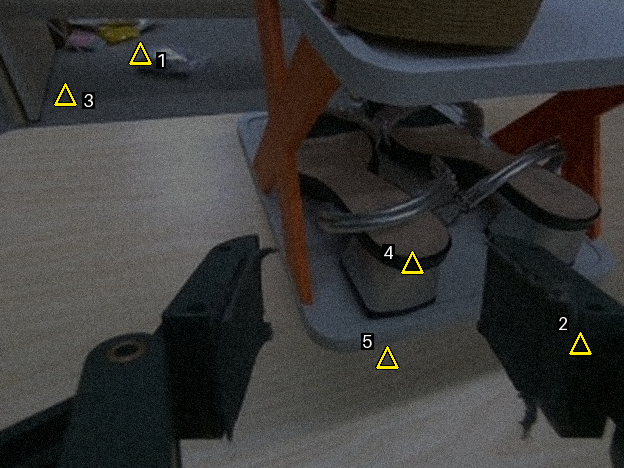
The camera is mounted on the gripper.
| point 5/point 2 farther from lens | point 5 |
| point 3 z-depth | 1.708 m |
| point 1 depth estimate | 1.984 m |
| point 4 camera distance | 0.235 m |
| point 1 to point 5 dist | 2.090 m |
